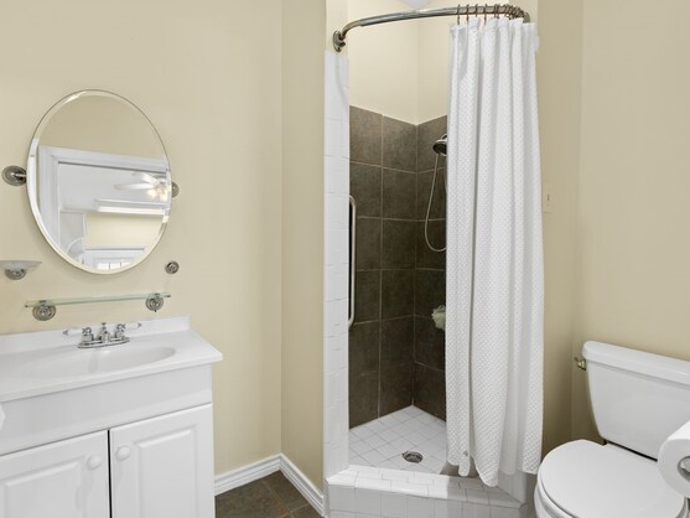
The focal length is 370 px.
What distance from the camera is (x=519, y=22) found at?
1403mm

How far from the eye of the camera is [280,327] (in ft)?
6.87

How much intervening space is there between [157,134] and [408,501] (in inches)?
77.4

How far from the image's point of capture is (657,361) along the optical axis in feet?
4.63

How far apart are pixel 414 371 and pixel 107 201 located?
216 centimetres

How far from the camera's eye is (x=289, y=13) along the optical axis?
1967 mm

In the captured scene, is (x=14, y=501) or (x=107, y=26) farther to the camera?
(x=107, y=26)

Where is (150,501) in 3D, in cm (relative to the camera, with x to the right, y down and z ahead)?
(-67, 84, 129)

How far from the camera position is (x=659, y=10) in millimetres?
1496

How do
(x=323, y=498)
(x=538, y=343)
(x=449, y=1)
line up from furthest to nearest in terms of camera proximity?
(x=449, y=1)
(x=323, y=498)
(x=538, y=343)

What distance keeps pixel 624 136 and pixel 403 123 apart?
1340 mm

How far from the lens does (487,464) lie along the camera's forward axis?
1444 mm

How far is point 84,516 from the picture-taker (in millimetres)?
1178

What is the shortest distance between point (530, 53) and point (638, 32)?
563 mm

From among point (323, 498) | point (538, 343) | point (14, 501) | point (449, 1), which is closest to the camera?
point (14, 501)

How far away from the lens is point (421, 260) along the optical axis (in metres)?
2.64

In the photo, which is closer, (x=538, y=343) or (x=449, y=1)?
(x=538, y=343)

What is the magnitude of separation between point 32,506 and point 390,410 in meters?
1.98

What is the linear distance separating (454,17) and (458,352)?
83.4 inches

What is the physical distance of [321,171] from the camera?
5.68 ft

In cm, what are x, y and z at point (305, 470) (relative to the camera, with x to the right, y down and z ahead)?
(-20, 108, 190)

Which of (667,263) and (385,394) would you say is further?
(385,394)

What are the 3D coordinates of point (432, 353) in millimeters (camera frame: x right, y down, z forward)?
(611, 658, 2560)
